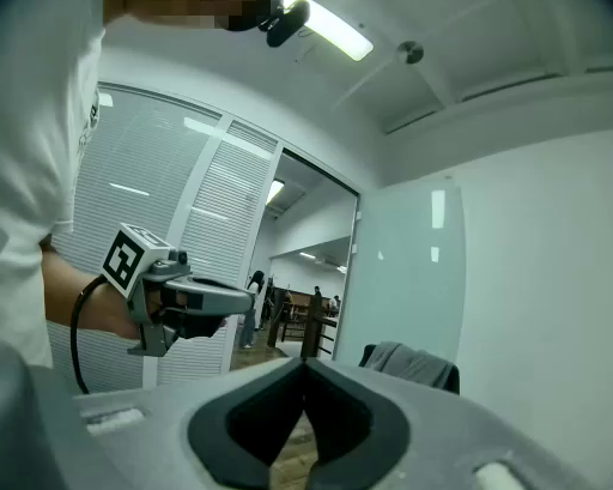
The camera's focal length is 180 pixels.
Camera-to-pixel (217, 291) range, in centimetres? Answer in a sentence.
The depth of pixel (217, 291) is 18 cm.

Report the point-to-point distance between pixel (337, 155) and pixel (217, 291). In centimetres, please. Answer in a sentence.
The estimated distance from pixel (217, 291) to pixel (337, 155) is 201 cm.

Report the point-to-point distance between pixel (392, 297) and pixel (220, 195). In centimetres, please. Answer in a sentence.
A string stretched from pixel (392, 297) to pixel (220, 195) would measure 152 cm.

